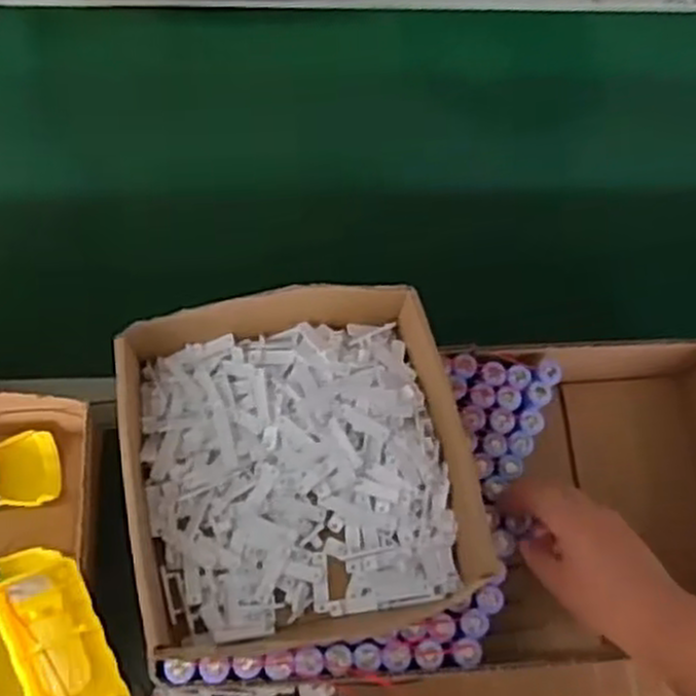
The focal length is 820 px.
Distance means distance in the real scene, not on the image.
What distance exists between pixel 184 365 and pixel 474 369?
7.99 inches

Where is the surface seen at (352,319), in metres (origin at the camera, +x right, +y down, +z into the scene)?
(0.003, -0.019, 0.549)

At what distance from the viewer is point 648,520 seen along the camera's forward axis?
619 mm

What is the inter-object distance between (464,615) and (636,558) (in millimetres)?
112

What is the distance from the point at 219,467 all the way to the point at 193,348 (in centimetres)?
8.3

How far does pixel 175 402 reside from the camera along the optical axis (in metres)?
0.536

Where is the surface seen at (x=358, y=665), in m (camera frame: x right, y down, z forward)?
(0.006, 0.197, 0.506)

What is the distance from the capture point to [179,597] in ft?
1.650

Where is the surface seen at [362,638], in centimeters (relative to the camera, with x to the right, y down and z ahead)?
(0.9, 18.3, 51.4)

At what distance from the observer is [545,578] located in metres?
0.519

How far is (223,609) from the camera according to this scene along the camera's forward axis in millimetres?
498

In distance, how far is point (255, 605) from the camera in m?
0.500

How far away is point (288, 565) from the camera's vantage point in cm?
51.0

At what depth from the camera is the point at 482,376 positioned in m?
0.585

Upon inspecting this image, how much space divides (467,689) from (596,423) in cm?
22.2

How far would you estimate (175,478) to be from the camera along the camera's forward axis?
52.0 centimetres
